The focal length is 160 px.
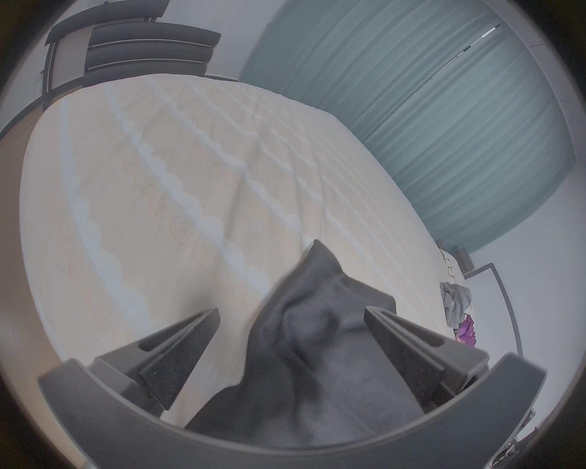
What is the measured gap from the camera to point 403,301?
9.95 inches

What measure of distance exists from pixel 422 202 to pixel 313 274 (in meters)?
1.72

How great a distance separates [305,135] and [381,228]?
0.945 ft

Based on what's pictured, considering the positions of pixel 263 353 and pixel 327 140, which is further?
pixel 327 140

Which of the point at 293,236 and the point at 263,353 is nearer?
the point at 263,353

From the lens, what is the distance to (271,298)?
0.397 ft

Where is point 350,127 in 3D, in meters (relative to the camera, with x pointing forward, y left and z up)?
(1.237, -0.532, 0.987)

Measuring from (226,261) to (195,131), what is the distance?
168 mm

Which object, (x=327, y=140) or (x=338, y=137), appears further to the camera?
(x=338, y=137)

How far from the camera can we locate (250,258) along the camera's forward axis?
0.419 feet

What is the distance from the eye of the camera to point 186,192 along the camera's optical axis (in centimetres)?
11.9

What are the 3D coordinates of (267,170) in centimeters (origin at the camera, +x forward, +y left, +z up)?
(19.6, 3.2, 8.4)

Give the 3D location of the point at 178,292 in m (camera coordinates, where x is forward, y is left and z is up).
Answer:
(0.085, 0.074, -0.037)

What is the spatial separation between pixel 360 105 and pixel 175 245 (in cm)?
165.8

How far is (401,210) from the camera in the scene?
61.3 cm

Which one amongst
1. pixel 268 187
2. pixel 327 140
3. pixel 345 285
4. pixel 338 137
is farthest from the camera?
pixel 338 137

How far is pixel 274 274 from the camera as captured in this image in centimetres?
13.4

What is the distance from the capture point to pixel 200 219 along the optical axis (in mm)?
116

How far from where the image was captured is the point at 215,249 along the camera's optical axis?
0.372 ft

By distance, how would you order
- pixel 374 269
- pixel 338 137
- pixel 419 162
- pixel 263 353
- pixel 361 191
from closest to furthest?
pixel 263 353, pixel 374 269, pixel 361 191, pixel 338 137, pixel 419 162

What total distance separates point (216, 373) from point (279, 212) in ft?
0.50

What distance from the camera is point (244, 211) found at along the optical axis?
14.6 cm

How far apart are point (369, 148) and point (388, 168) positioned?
260mm
